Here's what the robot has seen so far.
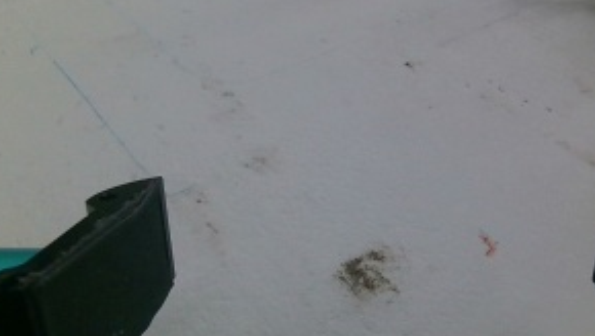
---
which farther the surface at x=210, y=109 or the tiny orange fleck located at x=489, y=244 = the surface at x=210, y=109
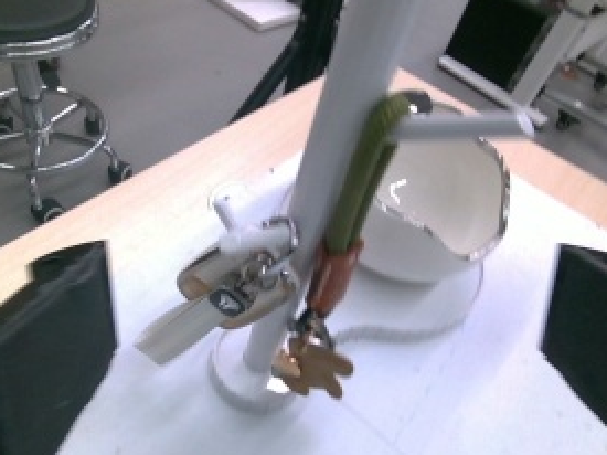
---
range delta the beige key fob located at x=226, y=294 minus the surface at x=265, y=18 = -1744 millimeters
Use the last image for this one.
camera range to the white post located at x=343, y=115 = 150 millimeters
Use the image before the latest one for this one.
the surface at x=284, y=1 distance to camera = 334 millimeters
